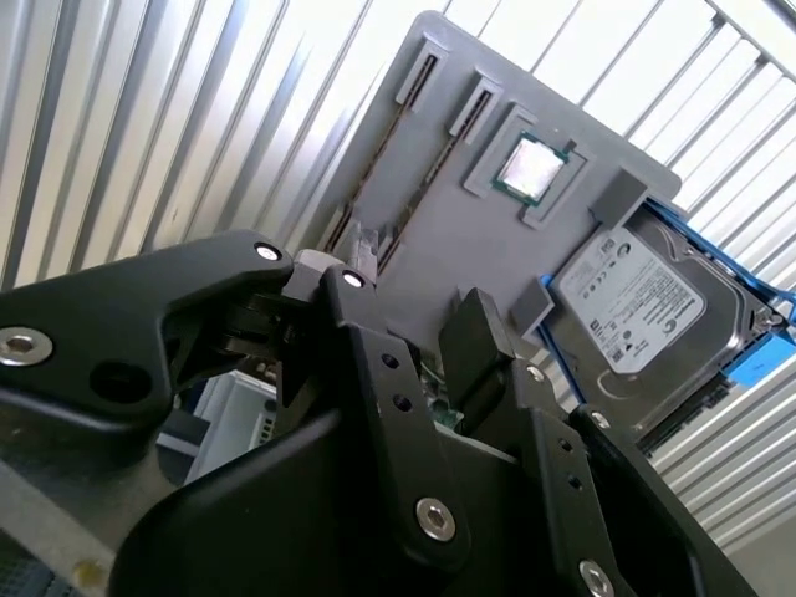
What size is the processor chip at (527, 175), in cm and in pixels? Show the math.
True span ≈ 3.6 cm
Opposite edges: (514, 197), (545, 146)
Span in pixels = √((545 - 514)² + (197 - 146)²) = 60 px
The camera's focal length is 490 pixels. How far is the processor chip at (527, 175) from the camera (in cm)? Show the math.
Distance = focal length × true span / span in pixels = 490 × 3.6 / 60 = 29.4 cm
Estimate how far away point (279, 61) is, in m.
0.291
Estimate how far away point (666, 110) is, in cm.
30.8
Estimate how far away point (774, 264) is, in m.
0.367
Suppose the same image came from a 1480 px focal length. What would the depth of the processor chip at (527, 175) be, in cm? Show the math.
Distance = focal length × true span / span in pixels = 1480 × 3.6 / 60 = 88.8 cm
